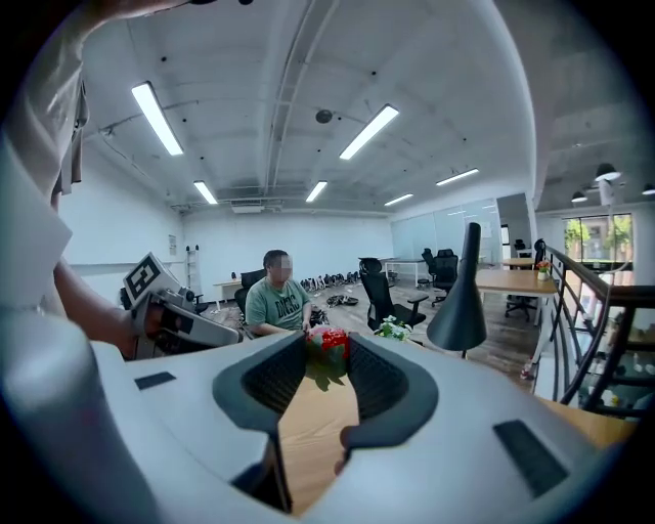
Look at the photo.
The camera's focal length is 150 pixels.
Question: what depth is the point at <383, 284> at
Roughly is fine. Spell it out.
Answer: One hundred thirty-four centimetres

Question: How far is the point at <452, 155> from me, looking through this camera? Roughly is fine. Spell it out.
Answer: Three hundred six centimetres

Question: Quick one: depth of the point at <329, 126>? Roughly is fine. Spell it out.
Answer: Two hundred forty-one centimetres

Question: How do the point at <335, 401> and the point at <308, 255> compare, which is closer to the camera?
Answer: The point at <335, 401>

Question: which of the point at <325, 129> and the point at <345, 239> does the camera see from farther away
Answer: The point at <345, 239>

